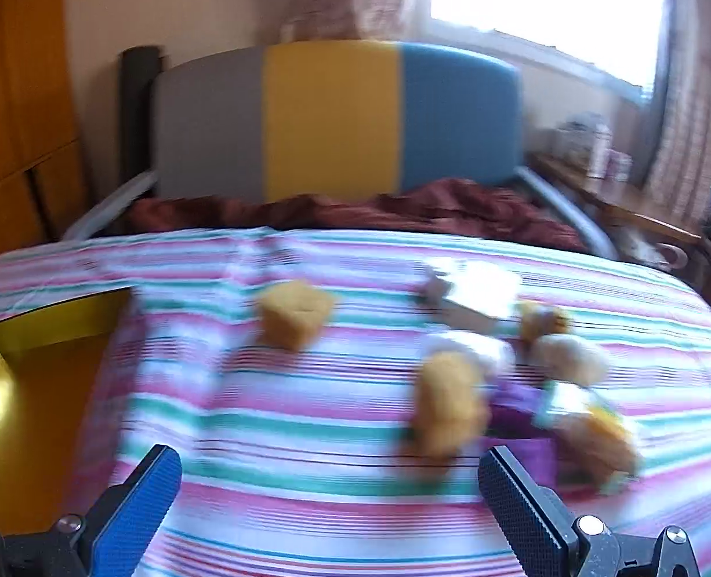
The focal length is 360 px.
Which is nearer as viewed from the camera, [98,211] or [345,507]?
[345,507]

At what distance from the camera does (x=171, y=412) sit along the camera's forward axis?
9.81 inches

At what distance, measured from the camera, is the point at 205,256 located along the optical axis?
46.3 centimetres

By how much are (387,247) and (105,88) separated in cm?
138.3

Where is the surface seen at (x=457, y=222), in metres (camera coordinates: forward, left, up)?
(0.642, -0.190, 0.126)

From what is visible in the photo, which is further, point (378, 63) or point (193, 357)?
point (378, 63)

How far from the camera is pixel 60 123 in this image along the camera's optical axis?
936 millimetres

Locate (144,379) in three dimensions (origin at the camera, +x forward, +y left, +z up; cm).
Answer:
(27.5, 19.1, -7.7)

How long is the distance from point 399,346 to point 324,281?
0.131 metres

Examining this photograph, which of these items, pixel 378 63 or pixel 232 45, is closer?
pixel 378 63

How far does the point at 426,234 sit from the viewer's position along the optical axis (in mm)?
542

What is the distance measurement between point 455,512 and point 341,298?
0.250m

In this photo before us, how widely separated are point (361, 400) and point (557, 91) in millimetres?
1483

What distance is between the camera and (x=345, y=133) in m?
0.944

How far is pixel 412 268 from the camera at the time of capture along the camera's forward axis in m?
0.453

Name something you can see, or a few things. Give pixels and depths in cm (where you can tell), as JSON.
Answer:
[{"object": "tan block", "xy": [293, 311], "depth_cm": 30.7}, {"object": "dark red blanket", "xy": [388, 207]}, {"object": "striped sheet", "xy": [301, 546], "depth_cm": 16.9}, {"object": "cluttered desk", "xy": [678, 216]}]

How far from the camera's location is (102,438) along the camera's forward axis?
0.183m

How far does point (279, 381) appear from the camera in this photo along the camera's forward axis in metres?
0.283
